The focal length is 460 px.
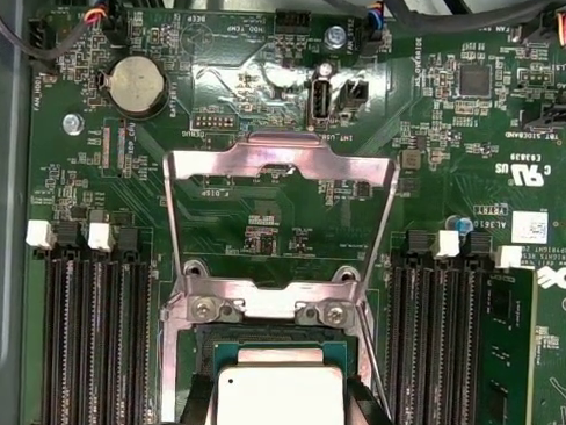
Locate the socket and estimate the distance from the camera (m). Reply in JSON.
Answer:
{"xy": [269, 300], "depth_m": 0.161}

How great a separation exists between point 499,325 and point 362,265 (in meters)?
0.050

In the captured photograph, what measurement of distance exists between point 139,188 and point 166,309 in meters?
0.046

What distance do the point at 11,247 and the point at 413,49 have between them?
0.539 feet

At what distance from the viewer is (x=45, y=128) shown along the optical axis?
0.549ft

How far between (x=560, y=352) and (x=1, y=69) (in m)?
0.226

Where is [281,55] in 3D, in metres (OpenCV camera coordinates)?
(-0.001, -0.058, 0.174)

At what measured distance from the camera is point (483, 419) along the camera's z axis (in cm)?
16.3

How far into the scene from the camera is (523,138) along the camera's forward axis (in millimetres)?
177

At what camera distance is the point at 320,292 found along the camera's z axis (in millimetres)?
165

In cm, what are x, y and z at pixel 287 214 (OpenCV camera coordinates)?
(0.1, 0.1, 17.1)

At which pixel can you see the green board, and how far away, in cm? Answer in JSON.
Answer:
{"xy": [443, 124], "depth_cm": 17.6}

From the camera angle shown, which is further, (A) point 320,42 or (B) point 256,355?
(A) point 320,42

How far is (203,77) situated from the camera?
17.2 cm

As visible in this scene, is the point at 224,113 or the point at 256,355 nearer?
the point at 256,355

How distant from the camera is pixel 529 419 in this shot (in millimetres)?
139

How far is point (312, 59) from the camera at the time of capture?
0.572ft

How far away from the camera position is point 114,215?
6.58 inches
